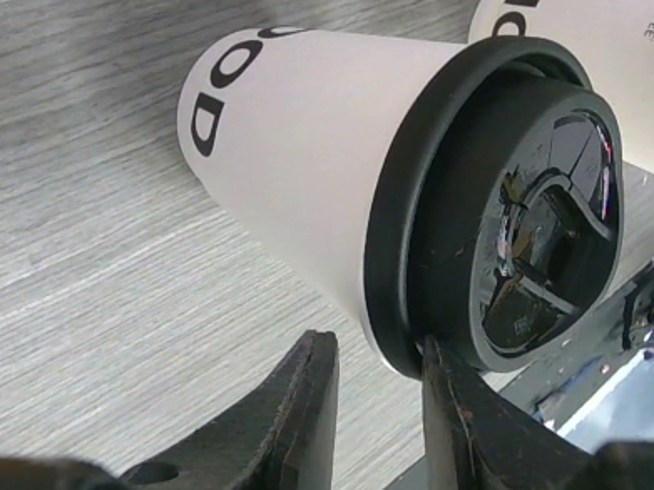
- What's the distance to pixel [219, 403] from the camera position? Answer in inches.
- Around 11.1 in
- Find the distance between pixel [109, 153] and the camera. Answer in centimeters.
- Around 21.1 cm
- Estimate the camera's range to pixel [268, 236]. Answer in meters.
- Around 0.184 m
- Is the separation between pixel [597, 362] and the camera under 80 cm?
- Yes
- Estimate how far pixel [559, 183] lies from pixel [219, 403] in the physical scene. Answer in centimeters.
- Around 18.5 cm
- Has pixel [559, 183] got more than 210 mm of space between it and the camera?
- No
